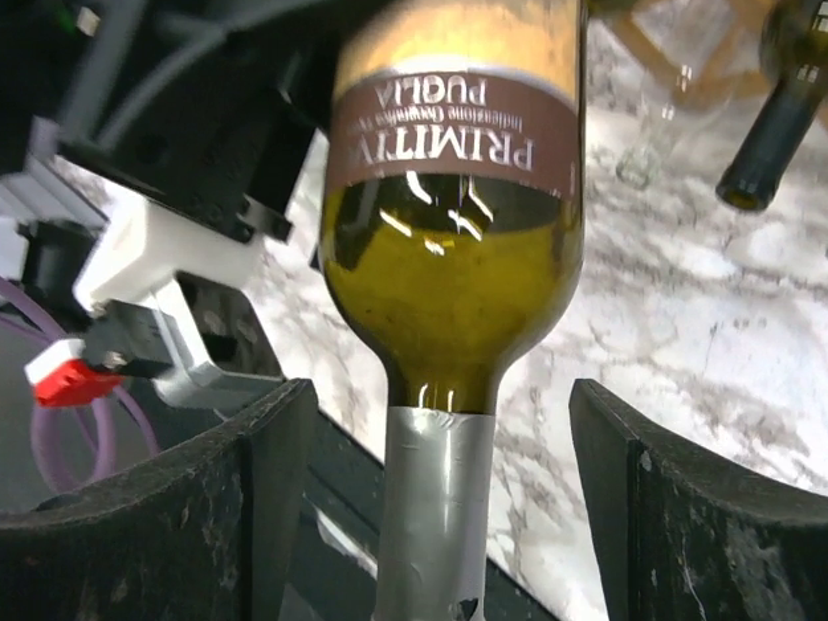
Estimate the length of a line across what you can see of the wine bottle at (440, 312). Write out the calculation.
Actual span ≈ 5.7 cm
Edge pixels: (340, 311), (561, 314)
Span in pixels = √((561 − 340)² + (314 − 311)²) = 221 px
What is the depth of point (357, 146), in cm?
13.9
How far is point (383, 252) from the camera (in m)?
0.14
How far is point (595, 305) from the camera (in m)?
0.47
